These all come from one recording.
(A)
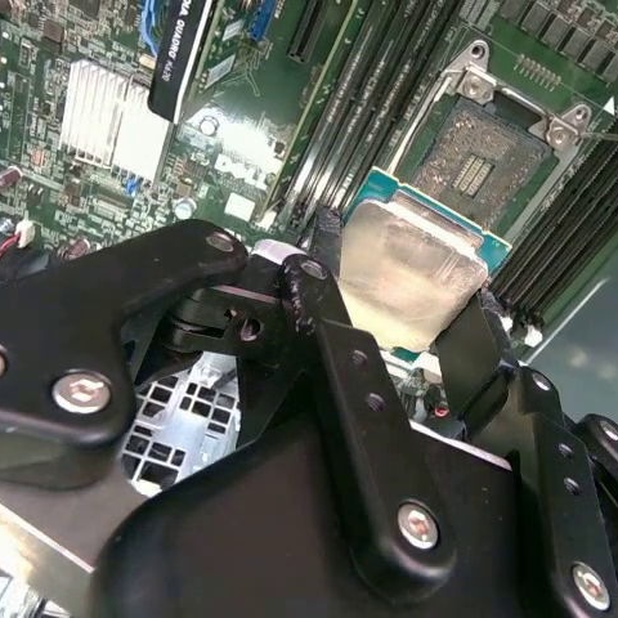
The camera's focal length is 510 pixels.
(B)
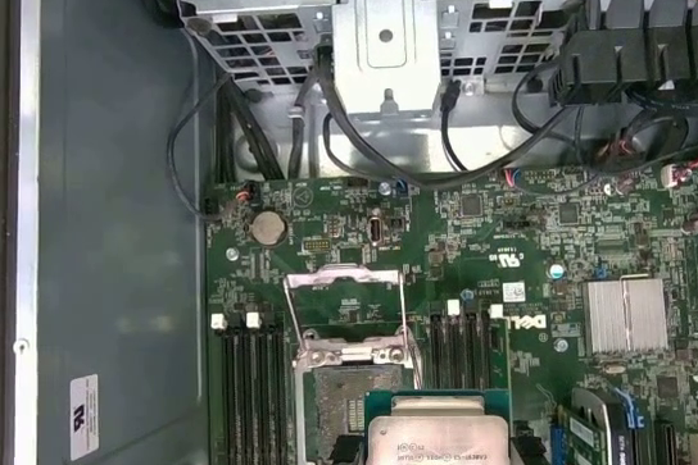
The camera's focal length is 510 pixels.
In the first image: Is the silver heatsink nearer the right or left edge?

left

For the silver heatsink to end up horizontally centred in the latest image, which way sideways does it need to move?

left

